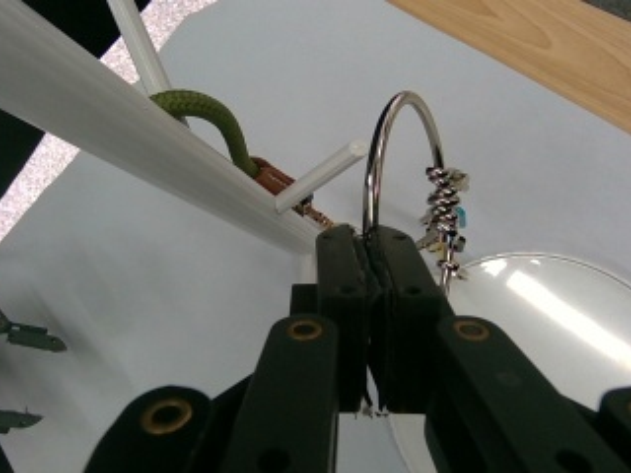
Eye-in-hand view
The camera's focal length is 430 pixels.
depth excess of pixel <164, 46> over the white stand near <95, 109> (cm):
32.1
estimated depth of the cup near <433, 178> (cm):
Not visible
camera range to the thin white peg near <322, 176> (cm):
15.4
